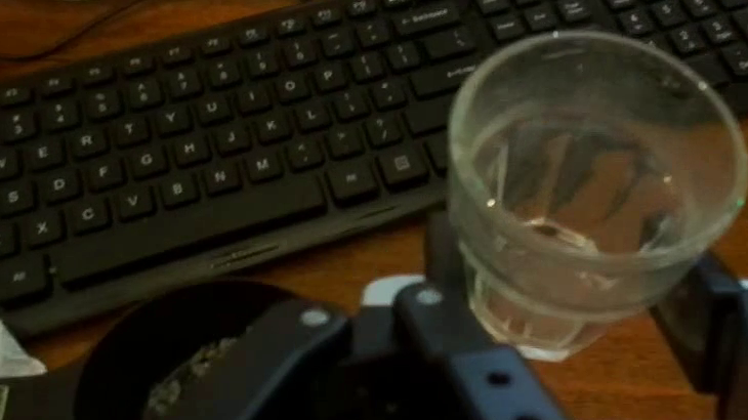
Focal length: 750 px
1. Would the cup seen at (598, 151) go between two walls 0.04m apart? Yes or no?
No
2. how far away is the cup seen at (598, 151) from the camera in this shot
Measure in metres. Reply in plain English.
The depth of the cup seen at (598, 151) is 0.161m.
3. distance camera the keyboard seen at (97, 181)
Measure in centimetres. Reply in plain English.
The depth of the keyboard seen at (97, 181) is 32.7cm.
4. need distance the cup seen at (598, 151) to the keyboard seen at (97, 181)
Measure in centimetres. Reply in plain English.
The actual distance between the cup seen at (598, 151) and the keyboard seen at (97, 181) is close to 24.3cm.
